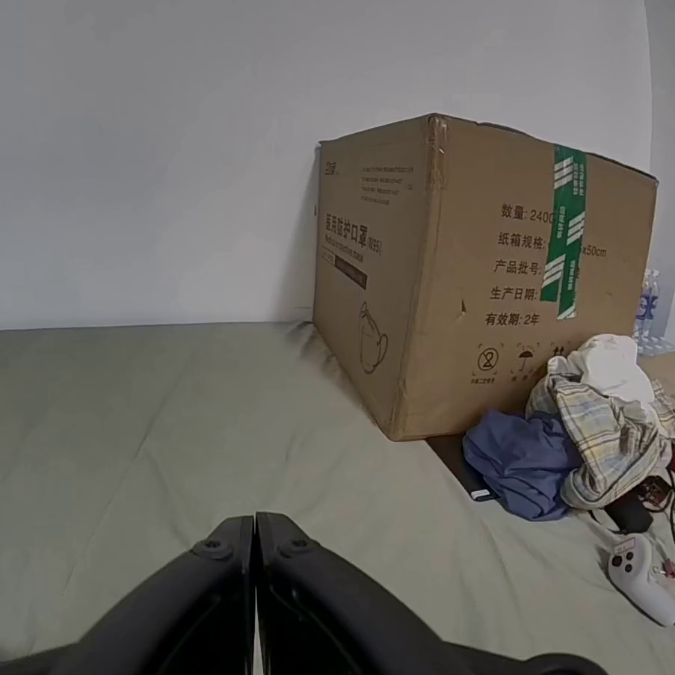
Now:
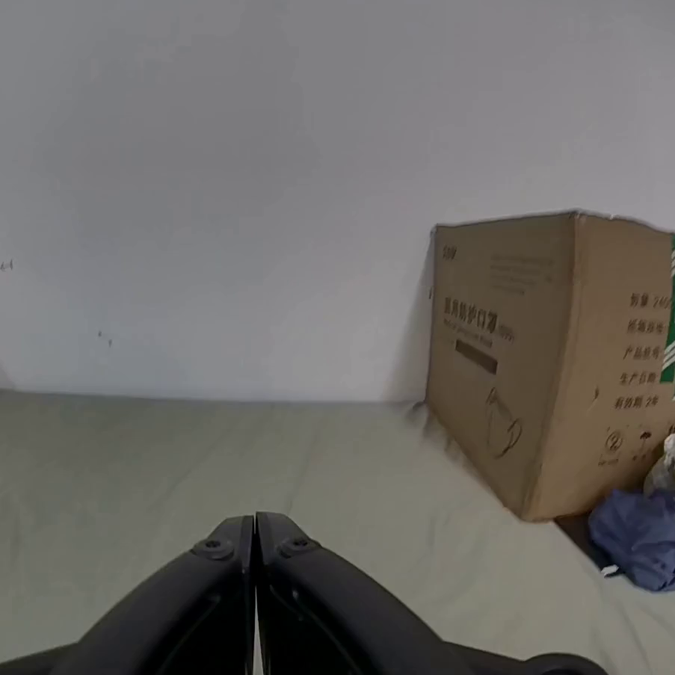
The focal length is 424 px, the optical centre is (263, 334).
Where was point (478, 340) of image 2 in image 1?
[352, 255]
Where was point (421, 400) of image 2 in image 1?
[308, 319]
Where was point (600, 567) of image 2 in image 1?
[470, 491]
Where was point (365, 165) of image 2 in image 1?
[247, 83]
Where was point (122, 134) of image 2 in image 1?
[2, 65]
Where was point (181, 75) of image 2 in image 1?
[61, 1]
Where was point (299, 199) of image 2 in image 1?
[177, 119]
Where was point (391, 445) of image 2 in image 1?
[267, 362]
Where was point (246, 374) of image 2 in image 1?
[130, 299]
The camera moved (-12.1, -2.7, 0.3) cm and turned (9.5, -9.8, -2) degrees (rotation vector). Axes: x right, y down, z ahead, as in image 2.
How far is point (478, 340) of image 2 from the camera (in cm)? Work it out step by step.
Same point in image 1: (352, 255)
Lens distortion: too large to triangulate
Estimated depth: about 81.8 cm
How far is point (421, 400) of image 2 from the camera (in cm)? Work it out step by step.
Same point in image 1: (308, 319)
Lens distortion: too large to triangulate
Estimated depth: about 117.3 cm
